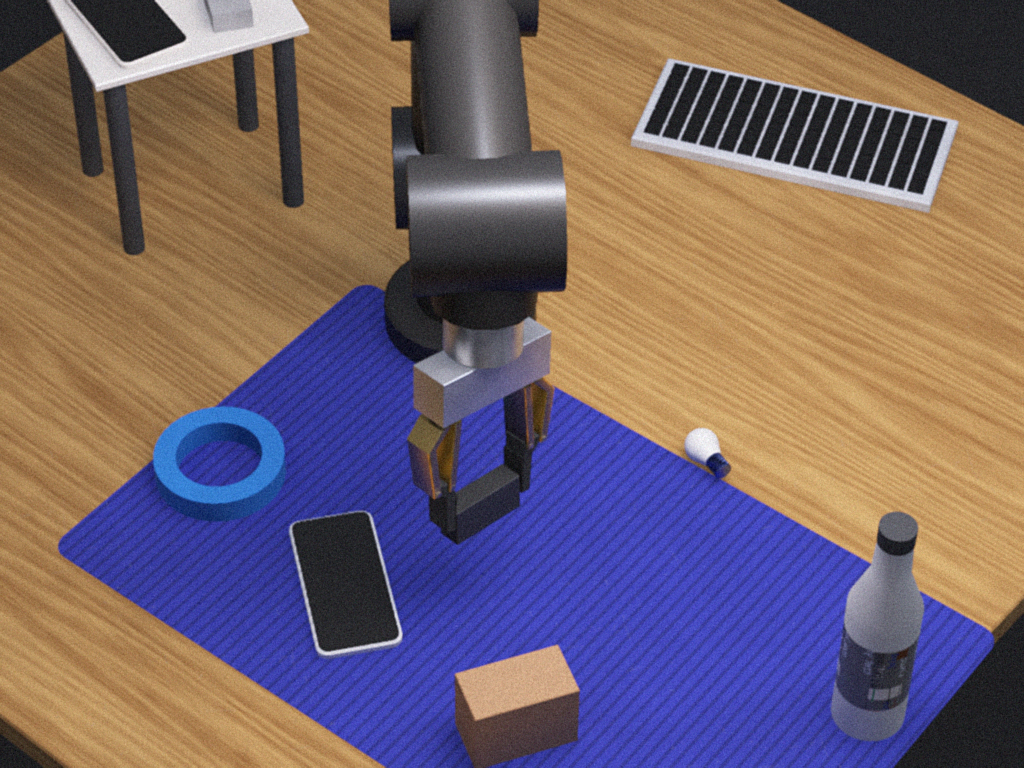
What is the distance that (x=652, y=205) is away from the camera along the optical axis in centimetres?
267.6

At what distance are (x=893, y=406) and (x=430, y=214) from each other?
627 millimetres

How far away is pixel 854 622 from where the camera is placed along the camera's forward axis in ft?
7.038

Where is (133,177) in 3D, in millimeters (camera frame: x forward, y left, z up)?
(2556, 351, 191)

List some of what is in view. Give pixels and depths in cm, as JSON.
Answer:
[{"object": "box", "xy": [516, 707], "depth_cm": 217.0}, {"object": "bottle", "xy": [880, 637], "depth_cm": 213.7}]

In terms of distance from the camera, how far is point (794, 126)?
2.736m

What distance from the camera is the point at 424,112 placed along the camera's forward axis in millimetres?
2121

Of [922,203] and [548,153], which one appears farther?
[922,203]

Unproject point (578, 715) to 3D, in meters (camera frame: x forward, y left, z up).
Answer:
(2.206, -0.053, -0.265)

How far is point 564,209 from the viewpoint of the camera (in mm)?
2041

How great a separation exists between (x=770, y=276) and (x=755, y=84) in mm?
261

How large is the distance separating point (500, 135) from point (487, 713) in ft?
1.490

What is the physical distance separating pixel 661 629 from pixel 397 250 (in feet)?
1.695

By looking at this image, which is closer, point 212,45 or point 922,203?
point 212,45

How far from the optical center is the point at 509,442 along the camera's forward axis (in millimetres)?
2249

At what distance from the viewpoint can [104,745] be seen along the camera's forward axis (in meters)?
2.225

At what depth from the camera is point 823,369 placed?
2524 millimetres

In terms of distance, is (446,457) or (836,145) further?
(836,145)
